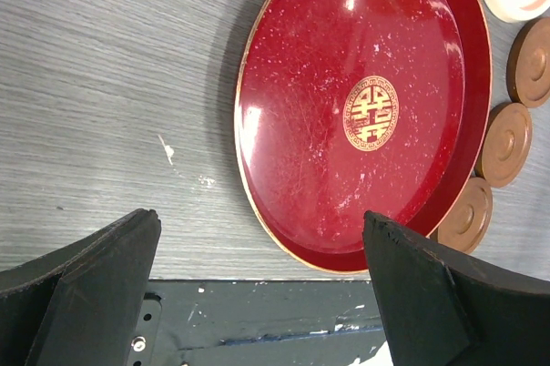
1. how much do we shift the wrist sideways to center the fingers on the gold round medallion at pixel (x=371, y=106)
That's 0.103 m right.
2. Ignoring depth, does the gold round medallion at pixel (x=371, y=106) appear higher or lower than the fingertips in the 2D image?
In the 2D image, the gold round medallion at pixel (x=371, y=106) appears higher than the fingertips.
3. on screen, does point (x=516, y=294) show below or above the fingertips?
In the picture, point (x=516, y=294) is below the fingertips.
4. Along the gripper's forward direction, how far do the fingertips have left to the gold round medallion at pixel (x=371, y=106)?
It's 0.182 m.
